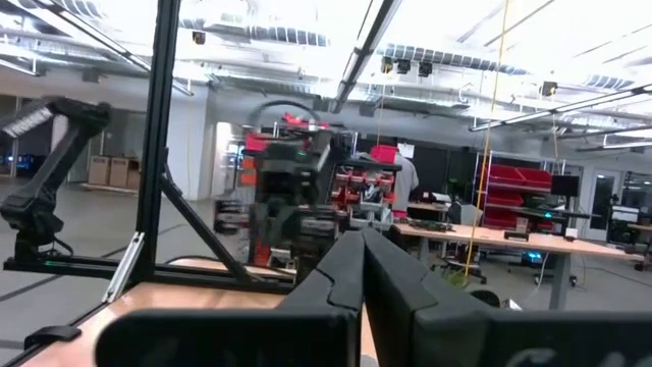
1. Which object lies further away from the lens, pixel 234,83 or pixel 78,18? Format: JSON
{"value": "pixel 234,83"}
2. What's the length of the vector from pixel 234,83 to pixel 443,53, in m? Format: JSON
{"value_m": 2.93}
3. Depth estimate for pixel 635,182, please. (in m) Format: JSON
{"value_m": 4.70}
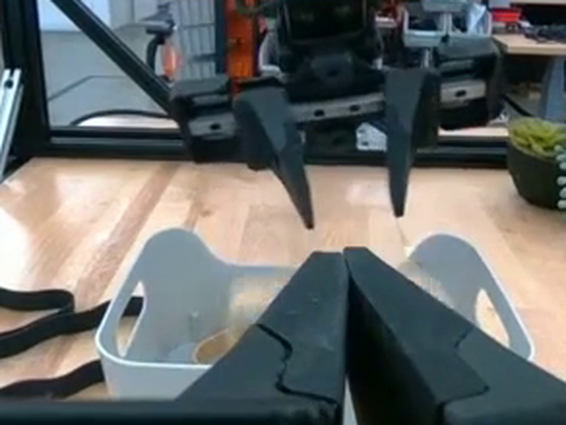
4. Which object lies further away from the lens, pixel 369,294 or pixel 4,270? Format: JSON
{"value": "pixel 4,270"}
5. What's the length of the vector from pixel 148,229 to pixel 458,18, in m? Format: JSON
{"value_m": 1.77}
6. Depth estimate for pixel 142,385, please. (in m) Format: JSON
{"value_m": 0.27}
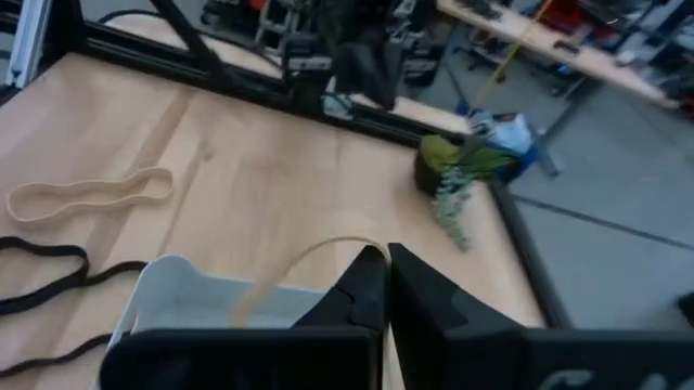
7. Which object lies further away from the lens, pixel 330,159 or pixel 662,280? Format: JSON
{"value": "pixel 662,280"}
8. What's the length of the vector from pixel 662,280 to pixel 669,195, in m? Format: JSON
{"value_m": 1.40}
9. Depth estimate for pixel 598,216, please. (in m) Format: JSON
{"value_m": 2.42}
